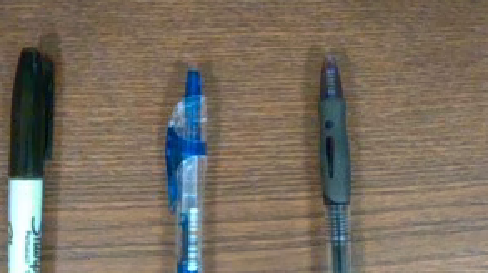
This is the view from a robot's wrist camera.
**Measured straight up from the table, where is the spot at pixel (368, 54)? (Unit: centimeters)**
Relative to the table, the height of the spot at pixel (368, 54) is 0.0 cm.

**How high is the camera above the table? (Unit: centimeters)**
The camera is 21.6 cm above the table.

